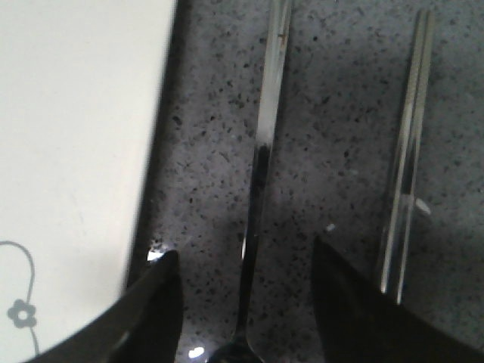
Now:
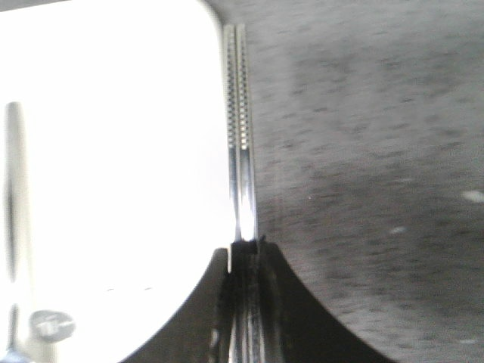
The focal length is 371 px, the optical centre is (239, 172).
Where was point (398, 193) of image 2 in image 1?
[346, 185]
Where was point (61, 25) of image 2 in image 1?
out of view
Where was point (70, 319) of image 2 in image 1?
out of view
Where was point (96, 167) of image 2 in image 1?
out of view
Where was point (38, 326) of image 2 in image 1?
out of view
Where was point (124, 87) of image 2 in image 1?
out of view
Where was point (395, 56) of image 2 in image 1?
[380, 27]
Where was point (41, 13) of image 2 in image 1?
out of view
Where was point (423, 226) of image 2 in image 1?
[363, 227]
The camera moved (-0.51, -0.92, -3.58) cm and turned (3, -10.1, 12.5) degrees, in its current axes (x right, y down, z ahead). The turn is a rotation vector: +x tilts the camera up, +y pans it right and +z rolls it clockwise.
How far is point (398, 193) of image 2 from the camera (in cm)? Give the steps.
Match in image 1: (346, 185)
Lens distortion: small
Corrected for the turn = (346, 185) rotated by (-3, 10.1, -12.5) degrees = (424, 173)
Disparity in x = 424 − 398 = 26 px
Pixels from centre = 424 − 239 = 185 px
Depth = (focal length × move right − pixels from centre × move ahead) / disparity = (371 × (-0.51) − 185 × (-3.58)) / 26 = (-189.21 − (-662.3)) / 26 = 473.09 / 26 = 18.2 cm
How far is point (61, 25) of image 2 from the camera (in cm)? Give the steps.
Match in image 1: out of view, so can't triangulate
Estimated depth ≈ 21.5 cm
